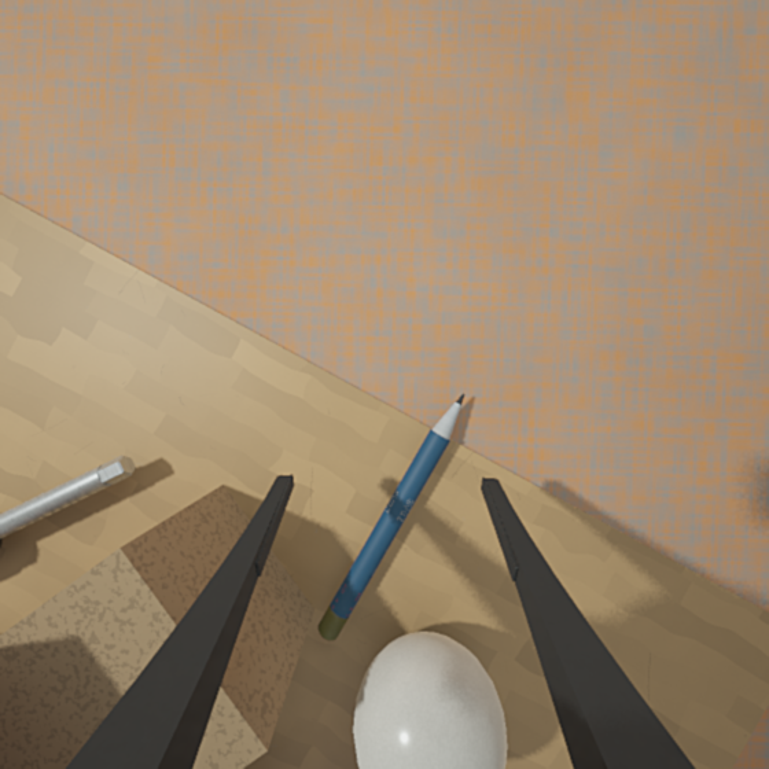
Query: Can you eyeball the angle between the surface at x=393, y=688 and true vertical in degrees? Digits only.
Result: 24
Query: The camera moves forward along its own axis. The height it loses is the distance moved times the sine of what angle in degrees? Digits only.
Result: 89
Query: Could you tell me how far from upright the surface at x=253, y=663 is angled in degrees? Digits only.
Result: 0
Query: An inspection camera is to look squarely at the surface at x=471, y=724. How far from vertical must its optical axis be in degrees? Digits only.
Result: 50
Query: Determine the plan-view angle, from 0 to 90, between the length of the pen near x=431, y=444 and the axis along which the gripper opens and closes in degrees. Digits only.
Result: 61
